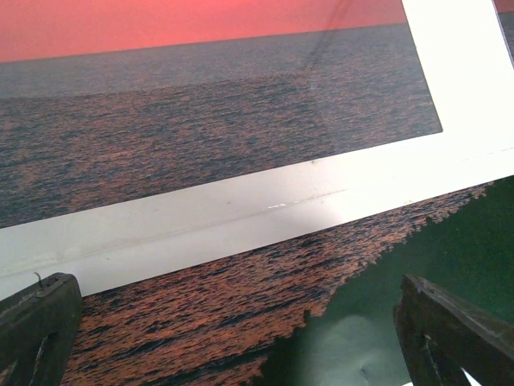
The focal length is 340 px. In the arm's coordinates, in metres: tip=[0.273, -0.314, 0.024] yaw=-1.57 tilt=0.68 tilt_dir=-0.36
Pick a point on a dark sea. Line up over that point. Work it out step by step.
Dark sea: pixel (70, 135)
Spot straight below the gripper: (221, 286)
Gap right in the picture ≈ -0.052 m
Gap up in the picture ≈ 0.048 m
Picture right, in the arm's axes = (cos(yaw), sin(yaw)) = (cos(-1.57), sin(-1.57)) = (0.001, -1.000)
Picture up, in the arm's axes = (-sin(yaw), cos(yaw)) = (1.000, 0.001)
Move = gap right · picture right + gap up · picture up = -0.052 · (0.001, -1.000) + 0.048 · (1.000, 0.001) = (0.048, 0.052) m
Target = tip + move = (0.273, -0.314) + (0.048, 0.052) = (0.321, -0.262) m
Distance to move = √(0.048² + 0.052²) = 0.071 m
Lined up before the move (within 0.02 m)? 0.071 ≥ 0.02, so no
